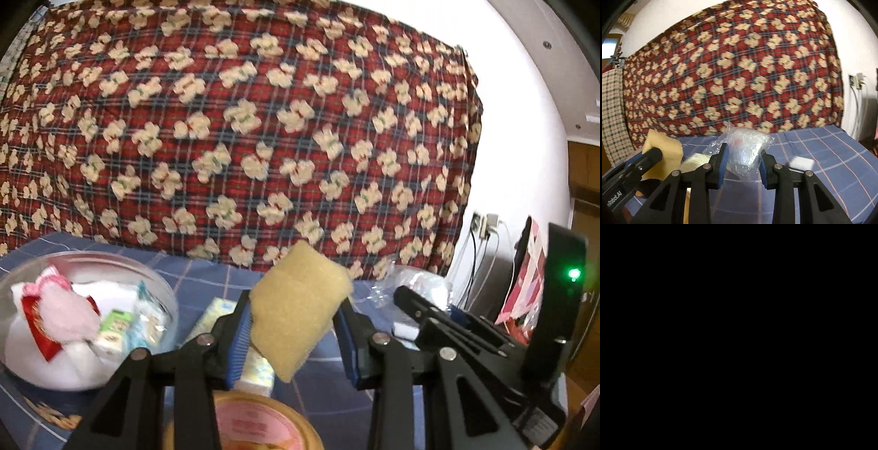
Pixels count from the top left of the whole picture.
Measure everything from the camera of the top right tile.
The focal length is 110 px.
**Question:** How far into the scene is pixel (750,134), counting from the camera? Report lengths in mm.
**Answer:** 107 mm

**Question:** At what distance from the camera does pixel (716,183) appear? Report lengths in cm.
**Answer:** 6.3 cm

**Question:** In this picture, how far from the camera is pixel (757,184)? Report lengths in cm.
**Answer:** 21.8 cm

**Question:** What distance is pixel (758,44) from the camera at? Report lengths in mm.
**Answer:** 386 mm

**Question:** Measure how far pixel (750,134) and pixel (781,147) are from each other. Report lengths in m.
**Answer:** 0.306 m

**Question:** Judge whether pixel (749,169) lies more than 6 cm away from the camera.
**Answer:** Yes

